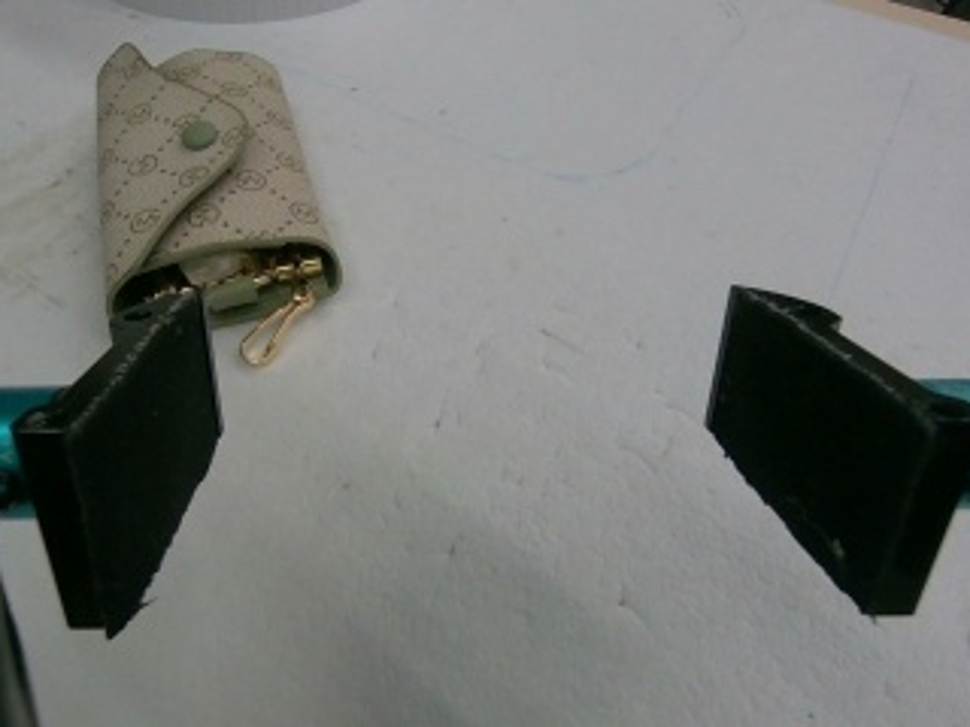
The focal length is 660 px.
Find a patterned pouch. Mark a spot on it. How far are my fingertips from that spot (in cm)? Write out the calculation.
Where the fingertips would meet: at (462, 413), depth ≈ 11.2 cm
Patterned pouch: at (213, 231), depth ≈ 17.0 cm
Ahead = object depth − fingertip depth = 17.0 − 11.2 = 5.8 cm
Right of the fingertips ≈ -6.0 cm
Down from the fingertips ≈ -4.3 cm
Straight-line distance = √(ahead² + right² + down²) = √(5.8² + (-6.0)² + (-4.3)²) = 9.4 cm
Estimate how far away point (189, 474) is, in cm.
9.7
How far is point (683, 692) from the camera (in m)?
0.129
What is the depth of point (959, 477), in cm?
7.1
